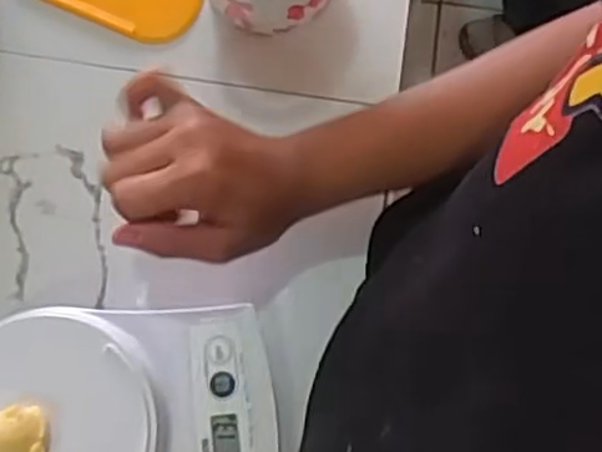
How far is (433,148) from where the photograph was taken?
440 millimetres

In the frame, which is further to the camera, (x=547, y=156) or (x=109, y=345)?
(x=109, y=345)

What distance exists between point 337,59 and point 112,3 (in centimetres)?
15.8

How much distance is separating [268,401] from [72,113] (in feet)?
0.736

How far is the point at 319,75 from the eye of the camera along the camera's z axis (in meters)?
0.538

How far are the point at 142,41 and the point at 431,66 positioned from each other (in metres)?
1.010

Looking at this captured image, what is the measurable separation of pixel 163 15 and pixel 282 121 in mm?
109

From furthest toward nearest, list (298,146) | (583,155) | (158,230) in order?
(298,146) > (158,230) > (583,155)

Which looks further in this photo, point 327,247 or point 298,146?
point 327,247

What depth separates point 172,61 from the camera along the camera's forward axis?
0.536 meters

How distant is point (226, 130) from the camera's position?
0.422 metres

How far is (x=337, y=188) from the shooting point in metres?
0.442

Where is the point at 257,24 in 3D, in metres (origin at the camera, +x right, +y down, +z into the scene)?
(-0.029, -0.134, 0.531)

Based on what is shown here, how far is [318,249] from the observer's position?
1.651ft

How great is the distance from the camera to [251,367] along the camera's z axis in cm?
46.9

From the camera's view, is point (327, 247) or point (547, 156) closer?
point (547, 156)

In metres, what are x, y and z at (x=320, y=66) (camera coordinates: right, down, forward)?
(0.013, -0.107, 0.539)

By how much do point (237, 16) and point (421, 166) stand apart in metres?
0.172

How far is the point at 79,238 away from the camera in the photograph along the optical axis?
0.503 meters

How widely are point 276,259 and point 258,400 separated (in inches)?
3.39

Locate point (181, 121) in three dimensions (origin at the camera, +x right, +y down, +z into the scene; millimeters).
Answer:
(-62, -54, 415)

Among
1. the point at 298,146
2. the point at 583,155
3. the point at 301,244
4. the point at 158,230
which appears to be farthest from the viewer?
the point at 301,244

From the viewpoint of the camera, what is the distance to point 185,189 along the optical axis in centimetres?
39.5
